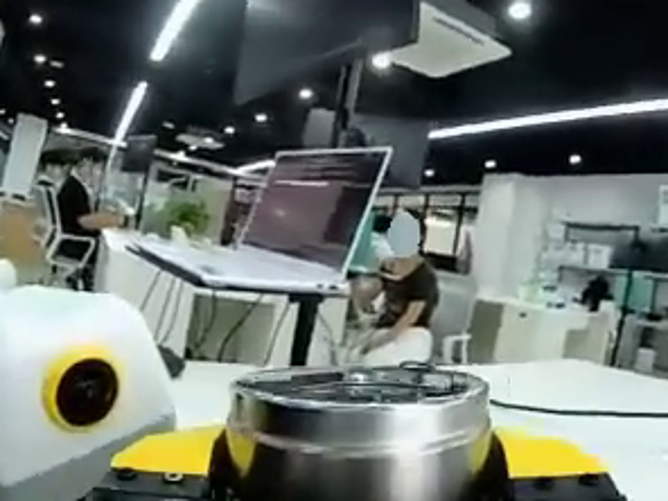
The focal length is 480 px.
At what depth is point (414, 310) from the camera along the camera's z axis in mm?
2301

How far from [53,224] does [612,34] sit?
449.5 cm

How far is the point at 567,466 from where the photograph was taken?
0.08 m

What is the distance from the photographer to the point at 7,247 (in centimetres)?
426.1

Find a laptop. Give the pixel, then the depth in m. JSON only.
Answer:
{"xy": [303, 220], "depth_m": 0.870}

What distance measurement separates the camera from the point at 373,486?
0.08 metres

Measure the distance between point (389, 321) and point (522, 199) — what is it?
3.74 m

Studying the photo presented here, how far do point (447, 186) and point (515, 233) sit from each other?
3.806 feet

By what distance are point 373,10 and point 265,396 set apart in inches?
28.39

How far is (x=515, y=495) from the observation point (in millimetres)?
76

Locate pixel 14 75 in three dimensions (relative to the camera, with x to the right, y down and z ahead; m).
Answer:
(-4.133, -2.139, 4.795)

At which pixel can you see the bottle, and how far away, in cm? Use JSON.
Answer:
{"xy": [359, 454], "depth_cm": 7.9}

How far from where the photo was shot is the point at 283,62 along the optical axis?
0.90 m

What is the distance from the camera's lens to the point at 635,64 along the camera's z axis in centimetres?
314.4

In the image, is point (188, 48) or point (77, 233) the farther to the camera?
point (188, 48)

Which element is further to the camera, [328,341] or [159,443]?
[328,341]

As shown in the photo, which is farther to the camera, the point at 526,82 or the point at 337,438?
the point at 526,82

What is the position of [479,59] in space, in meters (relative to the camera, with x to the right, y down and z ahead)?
(1.074, -1.410, 3.216)

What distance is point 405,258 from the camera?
233.9 cm
